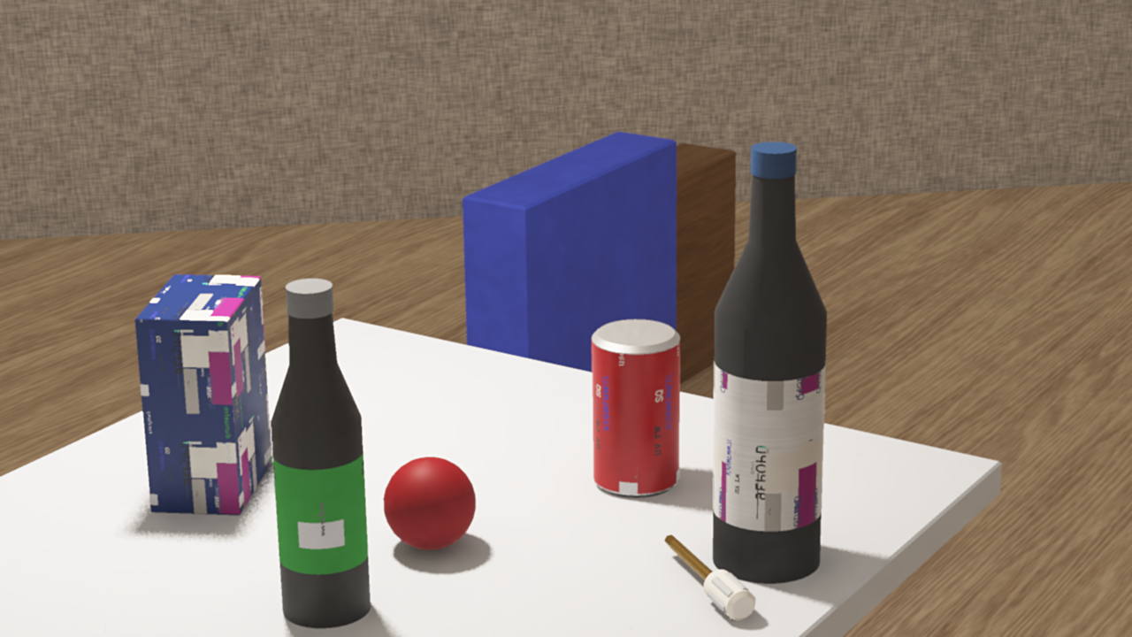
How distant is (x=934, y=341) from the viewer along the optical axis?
4.305 metres

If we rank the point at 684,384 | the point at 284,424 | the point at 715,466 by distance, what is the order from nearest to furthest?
the point at 284,424 < the point at 715,466 < the point at 684,384

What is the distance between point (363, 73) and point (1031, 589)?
2260mm

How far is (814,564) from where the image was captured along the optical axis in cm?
154.3

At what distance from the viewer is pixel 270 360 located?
1956 mm

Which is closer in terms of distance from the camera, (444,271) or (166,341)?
(166,341)

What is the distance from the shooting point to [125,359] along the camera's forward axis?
427.3cm

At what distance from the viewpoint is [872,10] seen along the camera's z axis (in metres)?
5.101

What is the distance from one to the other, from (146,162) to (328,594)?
365.4 centimetres

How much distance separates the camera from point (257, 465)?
169.6cm

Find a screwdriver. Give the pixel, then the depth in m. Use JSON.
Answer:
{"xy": [717, 584], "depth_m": 1.485}

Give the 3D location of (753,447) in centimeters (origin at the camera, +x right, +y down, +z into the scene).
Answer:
(12.7, 8.7, 149.8)

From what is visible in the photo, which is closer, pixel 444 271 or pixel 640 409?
pixel 640 409

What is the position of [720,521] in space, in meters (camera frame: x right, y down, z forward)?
(0.107, 0.141, 1.537)

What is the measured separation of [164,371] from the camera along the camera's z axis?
161.5cm

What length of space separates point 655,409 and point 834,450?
183 mm

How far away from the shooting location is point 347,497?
1.453 m

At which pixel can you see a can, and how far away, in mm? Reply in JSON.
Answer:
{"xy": [636, 408], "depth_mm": 1640}

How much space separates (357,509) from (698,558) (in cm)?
24.3
